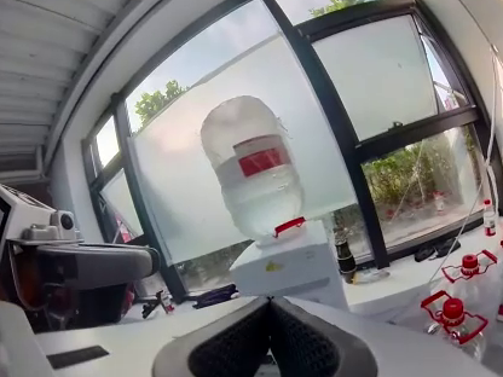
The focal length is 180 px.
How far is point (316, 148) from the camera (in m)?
1.036
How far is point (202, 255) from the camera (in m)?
1.415
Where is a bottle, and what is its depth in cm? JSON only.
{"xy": [242, 137], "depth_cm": 50.3}
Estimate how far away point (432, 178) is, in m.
0.954
